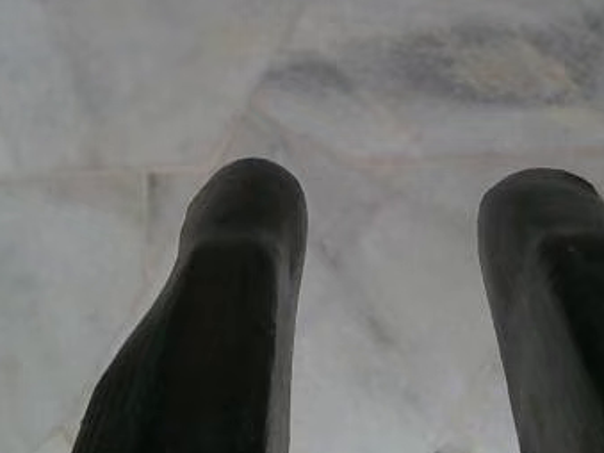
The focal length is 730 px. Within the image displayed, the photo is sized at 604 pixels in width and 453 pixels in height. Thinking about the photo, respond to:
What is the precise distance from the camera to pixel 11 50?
70.9cm

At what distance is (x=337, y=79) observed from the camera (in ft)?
2.021

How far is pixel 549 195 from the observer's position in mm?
87

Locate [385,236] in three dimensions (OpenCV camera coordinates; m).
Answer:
(0.071, 0.008, 0.612)

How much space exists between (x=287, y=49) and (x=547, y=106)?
226 mm

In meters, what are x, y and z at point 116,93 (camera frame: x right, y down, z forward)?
(-0.172, -0.124, 0.679)

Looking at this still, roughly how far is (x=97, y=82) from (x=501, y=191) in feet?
2.099

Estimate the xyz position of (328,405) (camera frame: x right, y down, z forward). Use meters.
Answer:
(0.024, 0.152, 0.635)

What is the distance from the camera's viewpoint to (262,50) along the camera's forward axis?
2.081 ft

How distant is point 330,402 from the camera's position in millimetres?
634

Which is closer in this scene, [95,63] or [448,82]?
[448,82]

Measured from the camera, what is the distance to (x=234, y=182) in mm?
94

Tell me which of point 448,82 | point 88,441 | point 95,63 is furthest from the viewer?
point 95,63

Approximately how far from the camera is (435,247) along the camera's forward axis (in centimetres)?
60.1

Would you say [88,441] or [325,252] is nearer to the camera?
[88,441]

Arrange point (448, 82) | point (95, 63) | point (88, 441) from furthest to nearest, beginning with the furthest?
point (95, 63)
point (448, 82)
point (88, 441)

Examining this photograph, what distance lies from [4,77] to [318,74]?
1.036ft

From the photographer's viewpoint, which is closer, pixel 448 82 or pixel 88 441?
pixel 88 441

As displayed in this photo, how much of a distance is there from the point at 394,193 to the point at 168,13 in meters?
0.265

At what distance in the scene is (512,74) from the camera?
575 millimetres

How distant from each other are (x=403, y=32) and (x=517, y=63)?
0.098m

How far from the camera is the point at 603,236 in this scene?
0.075 m

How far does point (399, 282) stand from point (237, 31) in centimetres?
26.2
